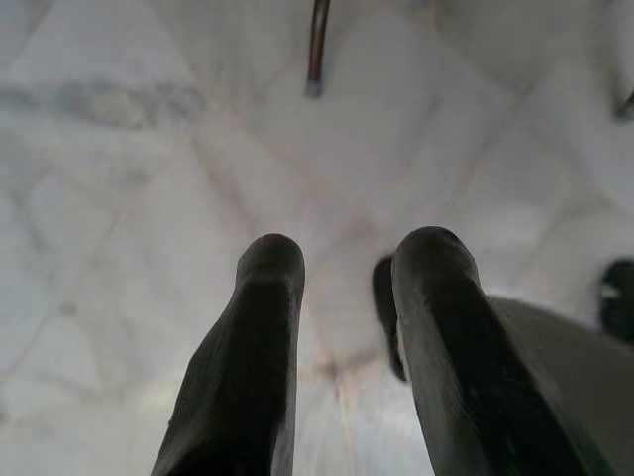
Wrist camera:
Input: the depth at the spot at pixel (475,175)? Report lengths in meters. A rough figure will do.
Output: It's roughly 0.58 m from the lens.
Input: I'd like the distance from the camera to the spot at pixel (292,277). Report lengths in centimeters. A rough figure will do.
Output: I'd estimate 8 cm.
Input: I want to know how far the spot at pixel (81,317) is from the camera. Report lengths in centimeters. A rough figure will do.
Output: Roughly 65 cm from the viewpoint.
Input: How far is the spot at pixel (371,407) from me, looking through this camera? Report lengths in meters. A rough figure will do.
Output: Around 0.60 m.
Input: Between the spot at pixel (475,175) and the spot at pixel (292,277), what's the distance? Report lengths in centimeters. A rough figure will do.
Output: The distance is about 56 cm.
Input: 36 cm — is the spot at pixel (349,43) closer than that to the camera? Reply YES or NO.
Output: NO.
